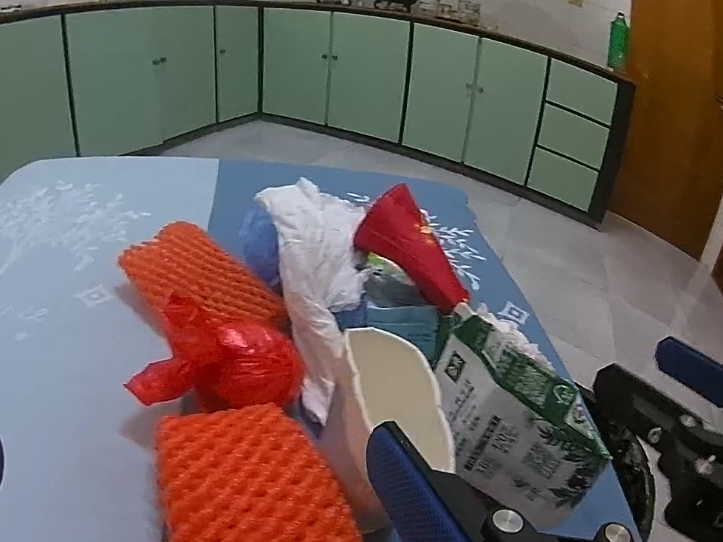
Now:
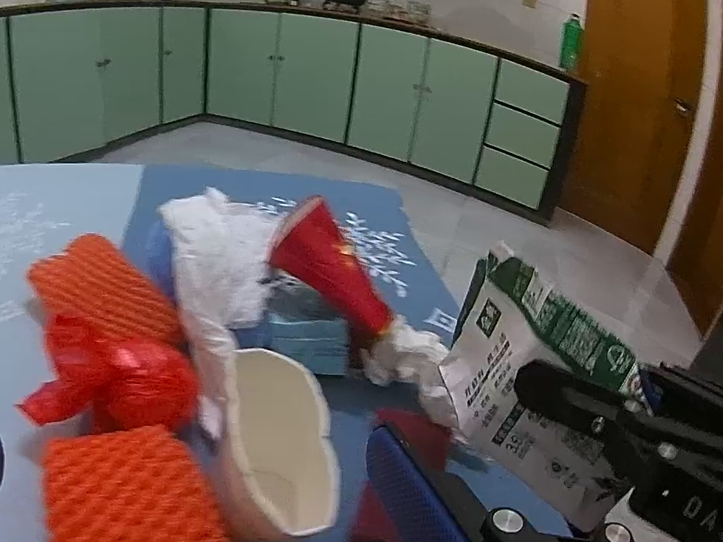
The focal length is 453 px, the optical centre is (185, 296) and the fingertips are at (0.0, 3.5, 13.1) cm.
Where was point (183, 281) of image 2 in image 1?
[290, 264]
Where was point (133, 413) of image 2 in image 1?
[242, 392]
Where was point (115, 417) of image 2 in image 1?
[223, 396]
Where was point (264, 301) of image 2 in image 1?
[362, 285]
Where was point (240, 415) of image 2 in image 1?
[360, 388]
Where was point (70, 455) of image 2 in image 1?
[186, 432]
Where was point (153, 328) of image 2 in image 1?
[252, 311]
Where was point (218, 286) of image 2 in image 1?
[321, 271]
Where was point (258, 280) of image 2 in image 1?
[354, 266]
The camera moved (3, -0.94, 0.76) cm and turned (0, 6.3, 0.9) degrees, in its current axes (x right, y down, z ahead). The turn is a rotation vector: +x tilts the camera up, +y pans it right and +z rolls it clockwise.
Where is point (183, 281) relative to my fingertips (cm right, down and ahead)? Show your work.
In image 1: (290, 264)
Lens distortion: small
With the camera's turn undone = (290, 264) rotated by (0, -6.3, -0.9) degrees = (238, 263)
Disparity in x = 238 - 183 = 55 px
Pixels from centre = 238 - 185 = 53 px
Depth = (focal length × move right - pixels from centre × move ahead) / disparity = (453 × 3 - 53 × 0.76) / 55 = (1359 - 40.28) / 55 = 1318.72 / 55 = 24.0 cm
Right of the camera = (x - centre x) × depth / focal length = (183 - 185) × 24.0 / 453 = -0.1 cm
Down from the camera = (y - centre y) × depth / focal length = (281 - 296) × 24.0 / 453 = -0.8 cm
Offset = (right, down, depth) - fingertips = (-0.1, -0.8, 24.0) - (0.0, 3.5, 13.1) = (-0.1, -4.3, 10.9) cm
Between the fingers? no
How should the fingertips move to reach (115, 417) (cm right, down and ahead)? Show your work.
In image 1: (223, 396)
Lens distortion: small
With the camera's turn undone = (223, 396) rotated by (0, -6.3, -0.9) degrees = (175, 395)
Disparity in x = 175 - 115 = 60 px
Pixels from centre = 175 - 185 = -10 px
Depth = (focal length × move right - pixels from centre × move ahead) / disparity = (453 × 3 - (-10) × 0.76) / 60 = (1359 - (-7.6)) / 60 = 1366.6 / 60 = 22.8 cm
Right of the camera ≈ -3.6 cm
Down from the camera ≈ 6.3 cm
Offset = (right, down, depth) - fingertips = (-3.6, 6.3, 22.8) - (0.0, 3.5, 13.1) = (-3.6, 2.8, 9.7) cm
Between the fingers? no
